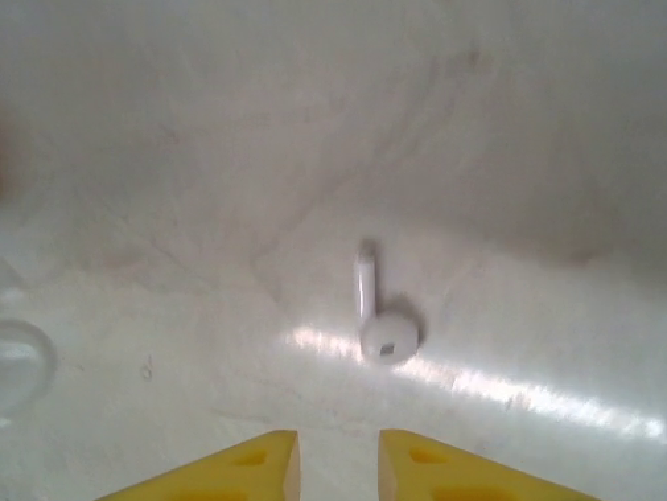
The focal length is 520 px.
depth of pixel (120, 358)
0.207 m

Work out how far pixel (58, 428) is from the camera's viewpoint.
0.238 m

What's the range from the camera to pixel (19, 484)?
0.265 m

